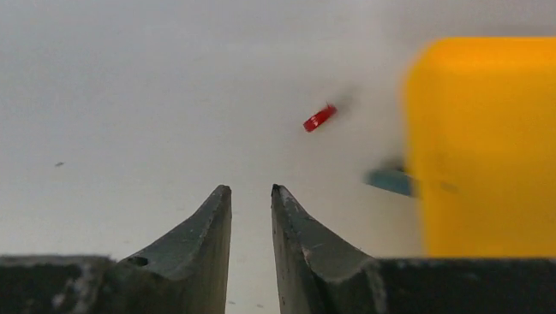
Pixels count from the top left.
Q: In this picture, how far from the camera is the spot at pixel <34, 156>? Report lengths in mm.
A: 238 mm
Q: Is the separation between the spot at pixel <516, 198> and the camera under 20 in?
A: Yes
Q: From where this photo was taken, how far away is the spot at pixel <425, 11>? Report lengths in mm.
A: 285 mm
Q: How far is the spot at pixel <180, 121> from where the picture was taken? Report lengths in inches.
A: 10.1 in
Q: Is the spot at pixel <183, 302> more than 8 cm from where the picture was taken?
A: No
